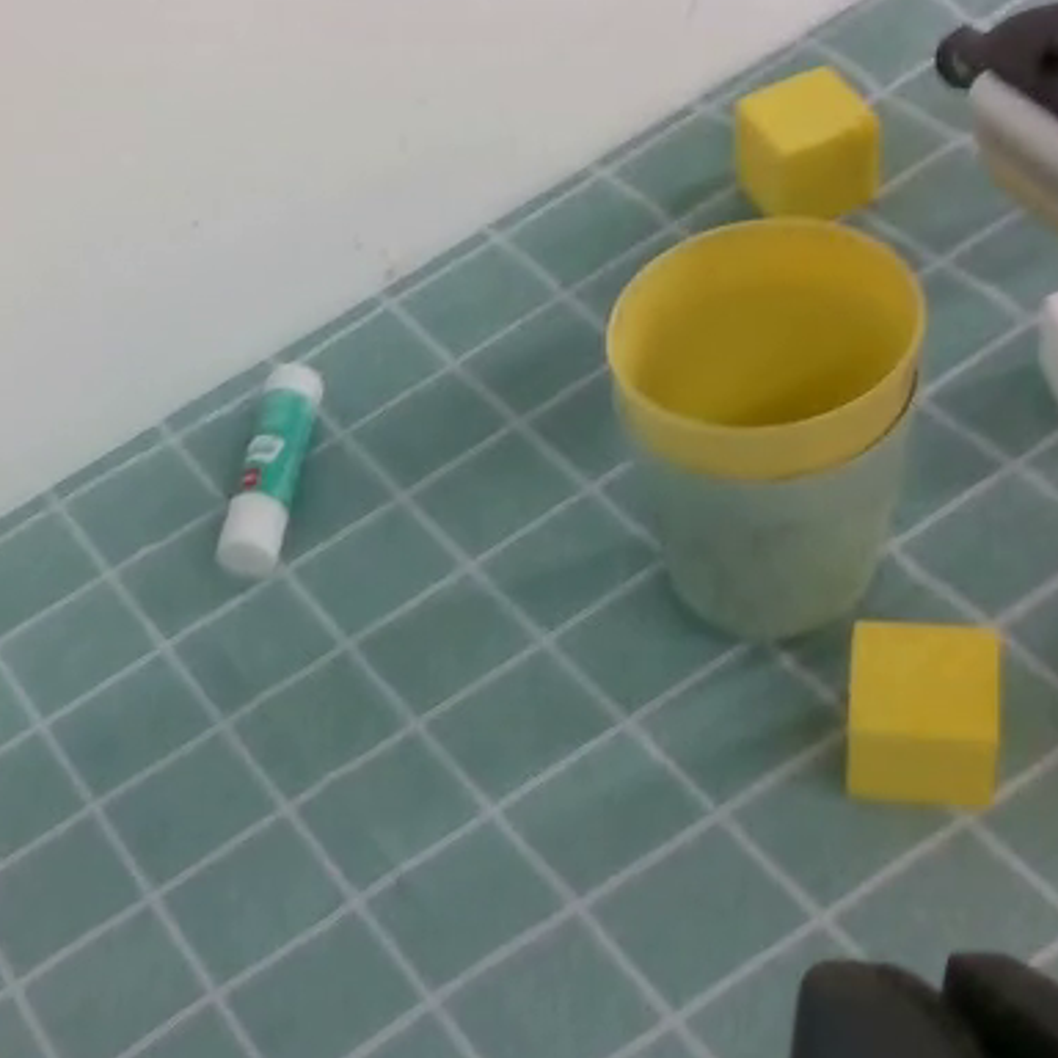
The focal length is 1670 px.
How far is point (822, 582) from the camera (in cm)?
46.8
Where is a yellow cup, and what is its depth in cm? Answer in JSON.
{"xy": [764, 343], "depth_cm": 47.0}
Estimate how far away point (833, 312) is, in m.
0.454
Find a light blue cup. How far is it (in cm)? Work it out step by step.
Location: (764, 557)
Endpoints: (661, 546), (890, 516)
Apparent span = √((890 - 661)² + (546 - 516)²) = 231 px
True span ≈ 6.1 cm
Depth = focal length × true span / apparent span = 1670 × 6.1 / 231 = 44.1 cm
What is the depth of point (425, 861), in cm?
48.5
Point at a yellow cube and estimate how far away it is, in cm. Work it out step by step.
Location: (924, 681)
Endpoints: (920, 803), (928, 627)
Apparent span = √((928 - 920)² + (803 - 627)²) = 176 px
True span ≈ 4.8 cm
Depth = focal length × true span / apparent span = 1670 × 4.8 / 176 = 45.5 cm
